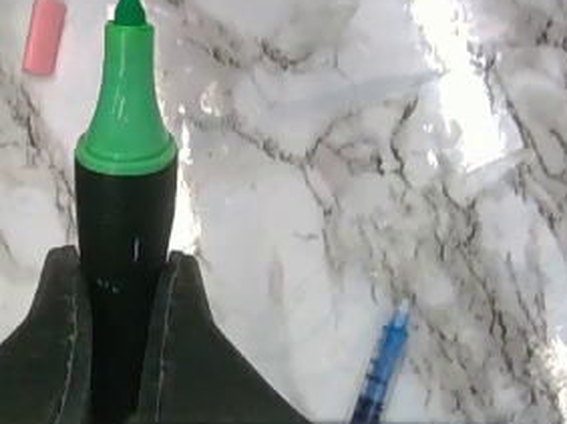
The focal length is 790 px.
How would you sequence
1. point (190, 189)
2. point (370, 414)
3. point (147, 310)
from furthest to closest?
1. point (190, 189)
2. point (370, 414)
3. point (147, 310)

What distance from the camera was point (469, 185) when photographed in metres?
0.278

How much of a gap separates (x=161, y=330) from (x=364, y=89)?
0.644 ft

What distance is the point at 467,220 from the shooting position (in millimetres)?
277

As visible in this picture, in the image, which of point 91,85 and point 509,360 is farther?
point 91,85

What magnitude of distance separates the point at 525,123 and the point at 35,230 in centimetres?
18.4

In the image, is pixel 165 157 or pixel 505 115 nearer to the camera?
pixel 165 157

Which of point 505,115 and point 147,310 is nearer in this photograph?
point 147,310

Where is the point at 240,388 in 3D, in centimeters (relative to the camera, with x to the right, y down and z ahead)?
(-0.5, 1.9, 8.5)

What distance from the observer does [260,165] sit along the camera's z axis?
29.0 cm

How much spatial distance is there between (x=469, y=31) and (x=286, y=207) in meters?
0.088

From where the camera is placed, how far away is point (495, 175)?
0.276 m

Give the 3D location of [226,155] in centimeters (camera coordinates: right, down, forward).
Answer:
(-2.2, -2.1, 29.2)

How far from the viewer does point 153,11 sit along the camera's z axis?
0.300 meters

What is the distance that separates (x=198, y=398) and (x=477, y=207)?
209 mm

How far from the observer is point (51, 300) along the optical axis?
0.113 metres

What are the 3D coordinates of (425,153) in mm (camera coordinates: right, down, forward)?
(48, -20, 280)

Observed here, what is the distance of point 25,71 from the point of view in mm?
302

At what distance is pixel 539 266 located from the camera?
27.3 centimetres

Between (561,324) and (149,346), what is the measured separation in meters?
0.203

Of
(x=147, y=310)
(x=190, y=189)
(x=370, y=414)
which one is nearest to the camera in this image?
(x=147, y=310)

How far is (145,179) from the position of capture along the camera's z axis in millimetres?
115

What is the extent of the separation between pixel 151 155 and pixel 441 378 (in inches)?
7.35
